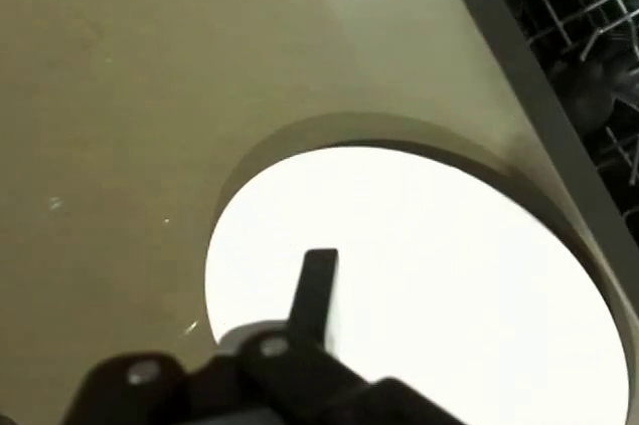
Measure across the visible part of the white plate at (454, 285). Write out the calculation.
Real span ≈ 18.7 cm
Edges: (222, 212), (625, 359)
Span in pixels = sqrt((625 - 222)^2 + (359 - 212)^2) = 429 px
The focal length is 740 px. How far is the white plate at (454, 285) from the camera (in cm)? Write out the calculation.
Depth = focal length * real span / span in pixels = 740 * 18.7 / 429 = 32.3 cm
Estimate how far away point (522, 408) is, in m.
0.33
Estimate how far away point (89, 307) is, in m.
0.44
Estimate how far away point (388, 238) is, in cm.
31.4
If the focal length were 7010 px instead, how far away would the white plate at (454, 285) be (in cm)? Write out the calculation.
Depth = focal length * real span / span in pixels = 7010 * 18.7 / 429 = 305.6 cm
